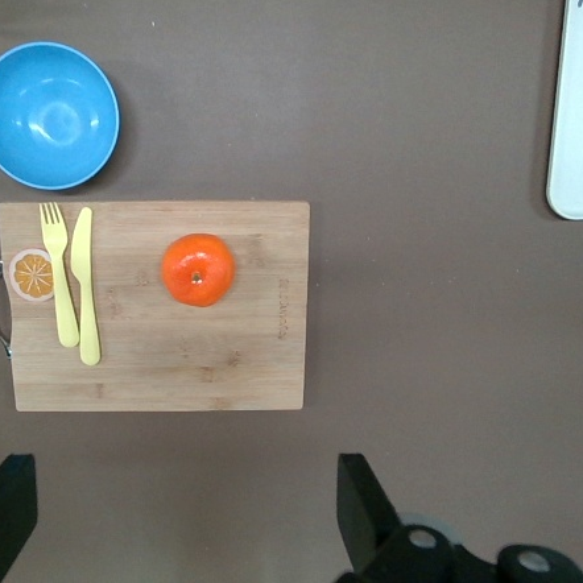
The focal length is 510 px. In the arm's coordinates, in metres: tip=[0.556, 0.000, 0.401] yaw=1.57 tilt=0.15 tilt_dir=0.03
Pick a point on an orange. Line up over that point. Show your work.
Orange: pixel (197, 267)
Going straight down, the gripper lands at: (207, 256)
Offset right in the picture ≈ -0.010 m
Offset up in the picture ≈ -0.010 m
Picture right, in the arm's axes = (cos(yaw), sin(yaw)) = (cos(1.57), sin(1.57)) = (0.001, 1.000)
Picture up, in the arm's axes = (-sin(yaw), cos(yaw)) = (-1.000, 0.001)
Move = offset right × picture right + offset up × picture up = -0.010 × (0.001, 1.000) + (-0.010) × (-1.000, 0.001) = (0.010, -0.010) m
Target = tip + move = (0.556, 0.000) + (0.010, -0.010) = (0.566, -0.010) m
Distance to move = √(0.010² + (-0.010)²) = 0.014 m
Lined up before moving (within 0.02 m)? 0.014 < 0.02, so yes
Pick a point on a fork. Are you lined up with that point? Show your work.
Fork: pixel (53, 226)
Going straight down, the gripper lands at: (207, 256)
Offset right in the picture ≈ -0.161 m
Offset up in the picture ≈ 0.026 m
Picture right, in the arm's axes = (cos(yaw), sin(yaw)) = (cos(1.57), sin(1.57)) = (0.001, 1.000)
Picture up, in the arm's axes = (-sin(yaw), cos(yaw)) = (-1.000, 0.001)
Move = offset right × picture right + offset up × picture up = -0.161 × (0.001, 1.000) + 0.026 × (-1.000, 0.001) = (-0.026, -0.161) m
Target = tip + move = (0.556, 0.000) + (-0.026, -0.161) = (0.530, -0.161) m
Distance to move = √((-0.026)² + (-0.161)²) = 0.163 m
Lined up (within 0.02 m)? 0.163 ≥ 0.02, so no
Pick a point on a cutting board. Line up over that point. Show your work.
Cutting board: pixel (226, 355)
Going straight down, the gripper lands at: (207, 256)
Offset right in the picture ≈ 0.017 m
Offset up in the picture ≈ -0.123 m
Picture right, in the arm's axes = (cos(yaw), sin(yaw)) = (cos(1.57), sin(1.57)) = (0.001, 1.000)
Picture up, in the arm's axes = (-sin(yaw), cos(yaw)) = (-1.000, 0.001)
Move = offset right × picture right + offset up × picture up = 0.017 × (0.001, 1.000) + (-0.123) × (-1.000, 0.001) = (0.123, 0.017) m
Target = tip + move = (0.556, 0.000) + (0.123, 0.017) = (0.679, 0.017) m
Distance to move = √(0.123² + 0.017²) = 0.124 m
Lined up before moving (within 0.02 m)? 0.124 ≥ 0.02, so no
